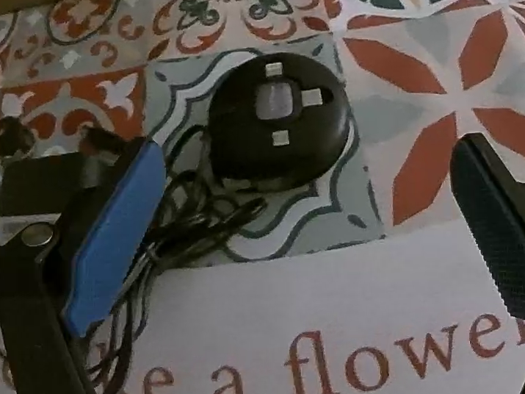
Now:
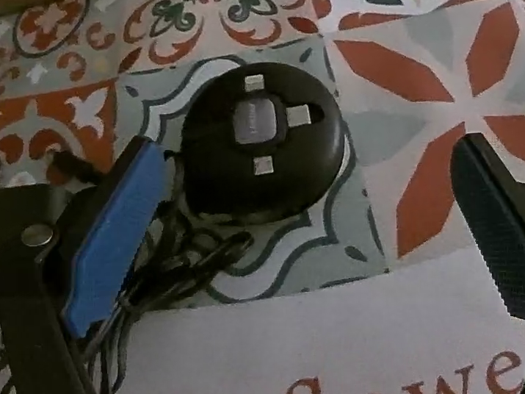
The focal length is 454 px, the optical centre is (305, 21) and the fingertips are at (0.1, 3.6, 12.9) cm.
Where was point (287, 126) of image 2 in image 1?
[301, 106]
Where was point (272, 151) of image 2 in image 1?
[288, 126]
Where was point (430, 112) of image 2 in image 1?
[425, 102]
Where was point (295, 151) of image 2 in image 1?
[305, 131]
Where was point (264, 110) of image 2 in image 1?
[282, 92]
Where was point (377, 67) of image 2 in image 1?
[380, 62]
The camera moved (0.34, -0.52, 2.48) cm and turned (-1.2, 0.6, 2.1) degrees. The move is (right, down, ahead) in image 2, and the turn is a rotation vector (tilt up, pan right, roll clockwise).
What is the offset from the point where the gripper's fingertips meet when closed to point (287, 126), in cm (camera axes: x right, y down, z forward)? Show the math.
Same point in image 1: (301, 106)
Lens distortion: small
With the camera's turn undone = (301, 106) rotated by (1.2, -0.6, -2.1) degrees = (299, 96)
Shift in y = 96 - 126 = -30 px
Pixels from centre = 96 - 21 = 75 px
Depth = (focal length · move down - pixels from centre · move ahead) / shift = (454 · (-0.52) - 75 · 2.48) / (-30) = (-236.08 - 186) / (-30) = -422.08 / (-30) = 14.1 cm
Right of the camera = (x - centre x) · depth / focal length = (287 - 305) · 14.1 / 454 = -0.6 cm
Down from the camera = (y - centre y) · depth / focal length = (126 - 21) · 14.1 / 454 = 3.3 cm
From the fingertips = (right, down, depth) - fingertips = (-0.6, 3.3, 14.1) - (0.1, 3.6, 12.9) = (-0.7, -0.3, 1.2) cm
Between the fingers? maybe
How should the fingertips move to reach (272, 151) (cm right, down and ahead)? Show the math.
Same point in image 1: (288, 126)
Lens distortion: small
With the camera's turn undone = (288, 126) rotated by (1.2, -0.6, -2.1) degrees = (287, 117)
Shift in y = 117 - 151 = -34 px
Pixels from centre = 117 - 21 = 96 px
Depth = (focal length · move down - pixels from centre · move ahead) / shift = (454 · (-0.52) - 96 · 2.48) / (-34) = (-236.08 - 238.08) / (-34) = -474.16 / (-34) = 13.9 cm
Right of the camera = (x - centre x) · depth / focal length = (272 - 305) · 13.9 / 454 = -1.0 cm
Down from the camera = (y - centre y) · depth / focal length = (151 - 21) · 13.9 / 454 = 4.0 cm
From the fingertips = (right, down, depth) - fingertips = (-1.0, 4.0, 13.9) - (0.1, 3.6, 12.9) = (-1.1, 0.4, 1.0) cm
Between the fingers? maybe
